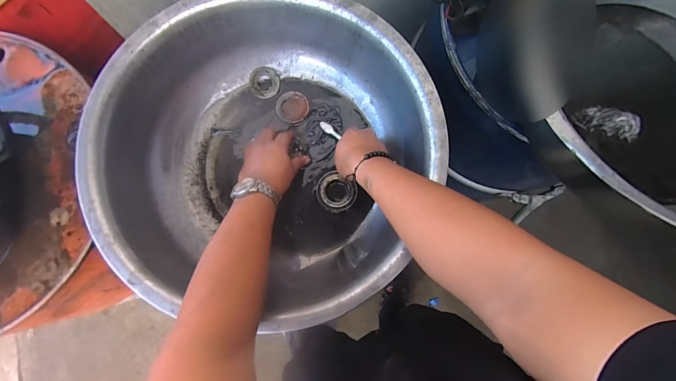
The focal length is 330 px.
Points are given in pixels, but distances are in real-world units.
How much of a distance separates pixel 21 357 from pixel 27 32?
1.311 m

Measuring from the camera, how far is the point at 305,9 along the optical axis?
20.05 inches

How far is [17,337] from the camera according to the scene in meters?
1.300

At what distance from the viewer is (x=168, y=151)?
571mm

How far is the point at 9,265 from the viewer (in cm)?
53.2

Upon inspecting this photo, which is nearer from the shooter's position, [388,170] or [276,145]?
[388,170]

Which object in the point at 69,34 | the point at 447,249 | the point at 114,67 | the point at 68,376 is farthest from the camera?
the point at 68,376

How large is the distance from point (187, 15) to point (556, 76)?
25.79 inches

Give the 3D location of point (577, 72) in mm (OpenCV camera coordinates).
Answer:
(435, -215, 592)

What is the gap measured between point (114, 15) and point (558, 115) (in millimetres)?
828

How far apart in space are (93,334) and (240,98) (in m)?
1.393

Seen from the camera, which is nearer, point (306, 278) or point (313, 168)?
point (306, 278)

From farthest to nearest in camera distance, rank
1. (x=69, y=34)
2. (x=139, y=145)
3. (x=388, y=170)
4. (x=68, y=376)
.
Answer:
(x=68, y=376), (x=69, y=34), (x=139, y=145), (x=388, y=170)

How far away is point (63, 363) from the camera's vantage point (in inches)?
52.92

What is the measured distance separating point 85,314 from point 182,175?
1.256 metres

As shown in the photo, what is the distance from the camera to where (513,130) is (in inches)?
22.83

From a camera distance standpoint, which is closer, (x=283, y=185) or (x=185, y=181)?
(x=283, y=185)

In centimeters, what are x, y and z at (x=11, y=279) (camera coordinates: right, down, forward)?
(-53.6, 14.6, 53.5)

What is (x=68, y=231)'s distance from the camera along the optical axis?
56.4 centimetres

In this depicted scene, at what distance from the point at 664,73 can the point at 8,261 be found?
1.199 meters

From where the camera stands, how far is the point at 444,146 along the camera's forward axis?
0.456 m

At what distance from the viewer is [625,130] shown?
54.3cm

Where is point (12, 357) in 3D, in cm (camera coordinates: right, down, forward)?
(-129.0, 66.3, 129.5)
